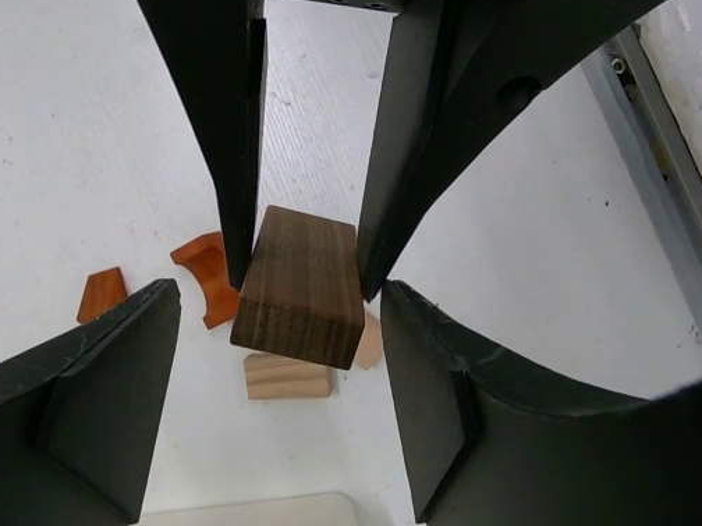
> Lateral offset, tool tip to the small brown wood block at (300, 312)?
Right by 7 millimeters
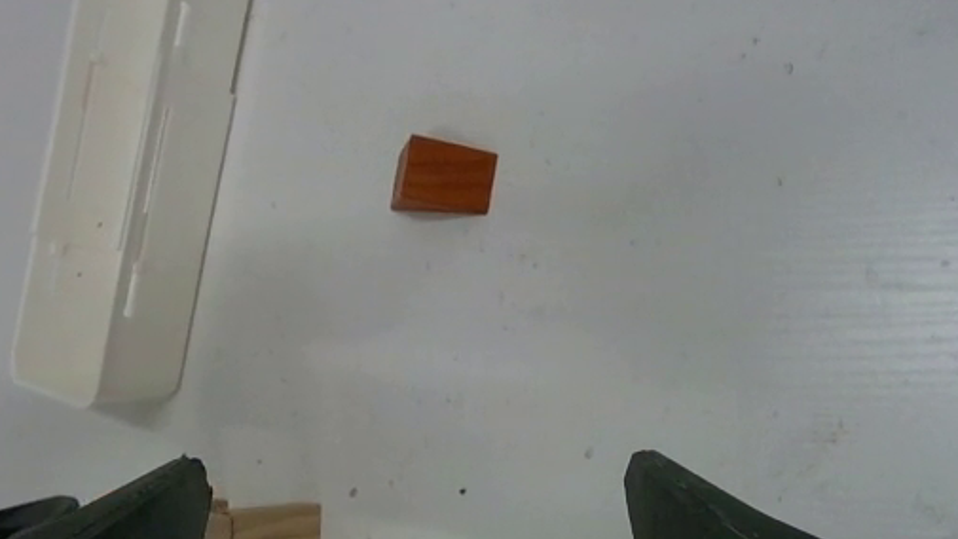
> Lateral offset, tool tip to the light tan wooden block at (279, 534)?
Left by 74 millimeters
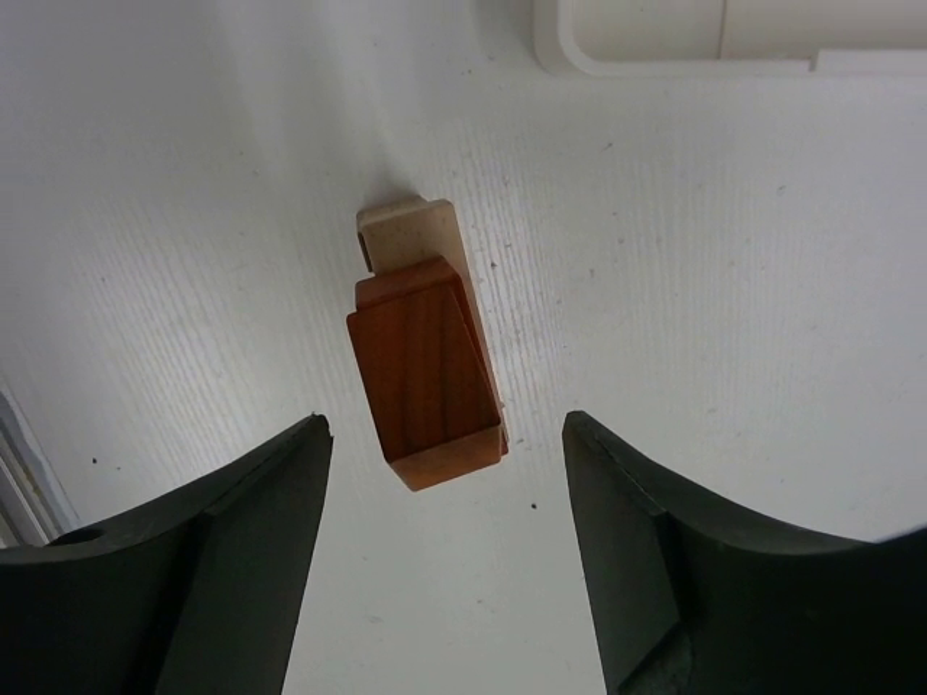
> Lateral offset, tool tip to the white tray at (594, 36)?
Right by 59 millimeters
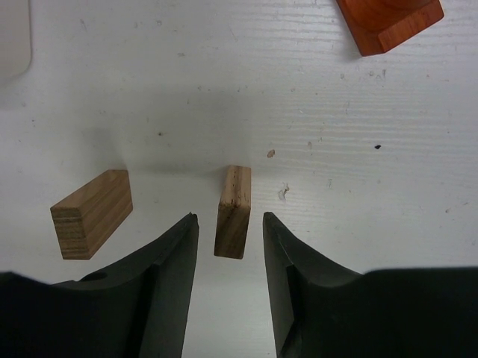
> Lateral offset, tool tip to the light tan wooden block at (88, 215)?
Left by 71 millimeters
